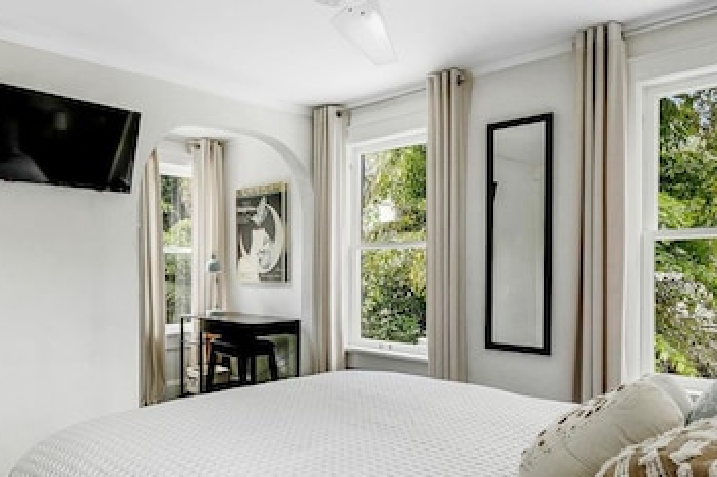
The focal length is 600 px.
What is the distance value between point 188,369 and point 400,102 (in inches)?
123

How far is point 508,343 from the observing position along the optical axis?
349 cm

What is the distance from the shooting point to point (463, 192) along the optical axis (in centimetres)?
370

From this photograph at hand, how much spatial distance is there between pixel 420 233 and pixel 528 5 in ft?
5.54

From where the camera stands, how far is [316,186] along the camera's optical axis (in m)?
4.45

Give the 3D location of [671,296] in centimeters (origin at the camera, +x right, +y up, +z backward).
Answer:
(152, -30, -312)

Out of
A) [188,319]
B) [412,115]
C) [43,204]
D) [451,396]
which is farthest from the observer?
[188,319]

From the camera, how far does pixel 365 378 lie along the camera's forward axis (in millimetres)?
2502

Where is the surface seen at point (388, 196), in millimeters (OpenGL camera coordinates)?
(195, 295, -4415)

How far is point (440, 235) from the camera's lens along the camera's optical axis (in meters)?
3.75

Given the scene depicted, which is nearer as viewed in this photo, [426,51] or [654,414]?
[654,414]

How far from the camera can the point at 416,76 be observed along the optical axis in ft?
12.7

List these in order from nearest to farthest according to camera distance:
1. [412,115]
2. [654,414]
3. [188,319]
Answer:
[654,414], [412,115], [188,319]

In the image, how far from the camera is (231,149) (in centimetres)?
575

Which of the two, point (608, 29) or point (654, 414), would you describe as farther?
point (608, 29)

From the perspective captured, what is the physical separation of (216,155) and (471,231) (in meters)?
2.99

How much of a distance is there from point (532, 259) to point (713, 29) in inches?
52.2

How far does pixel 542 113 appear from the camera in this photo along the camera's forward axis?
3437 mm

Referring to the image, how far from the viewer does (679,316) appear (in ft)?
10.2

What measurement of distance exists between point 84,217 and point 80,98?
2.08 feet

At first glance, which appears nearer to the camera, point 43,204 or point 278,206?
point 43,204

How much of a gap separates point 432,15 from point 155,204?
120 inches

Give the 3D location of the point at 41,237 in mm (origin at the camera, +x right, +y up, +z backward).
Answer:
(-1645, 5, -2941)
